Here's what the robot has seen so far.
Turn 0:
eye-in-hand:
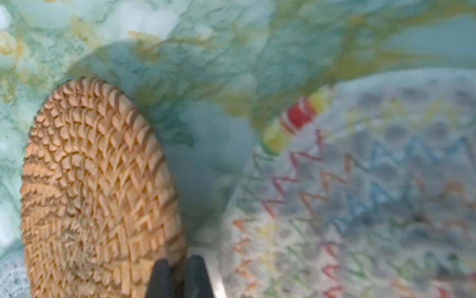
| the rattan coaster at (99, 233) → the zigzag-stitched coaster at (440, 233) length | 0.09 m |
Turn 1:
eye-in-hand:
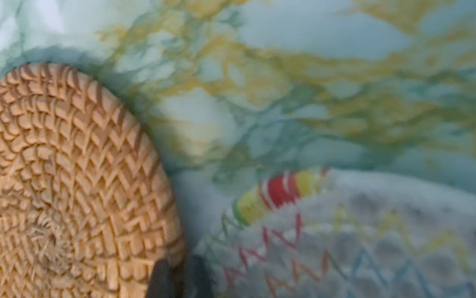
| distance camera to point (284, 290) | 0.10 m |
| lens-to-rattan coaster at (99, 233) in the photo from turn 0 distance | 0.12 m |
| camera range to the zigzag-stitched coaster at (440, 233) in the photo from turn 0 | 0.10 m |
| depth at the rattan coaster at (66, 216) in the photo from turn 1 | 0.12 m |
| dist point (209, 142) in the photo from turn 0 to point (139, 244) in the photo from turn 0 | 0.04 m |
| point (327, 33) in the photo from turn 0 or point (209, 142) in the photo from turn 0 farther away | point (209, 142) in the photo from turn 0 |
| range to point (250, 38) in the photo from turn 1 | 0.08 m |
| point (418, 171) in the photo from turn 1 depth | 0.08 m |
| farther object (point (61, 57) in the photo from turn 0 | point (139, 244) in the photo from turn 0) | point (61, 57) in the photo from turn 0 |
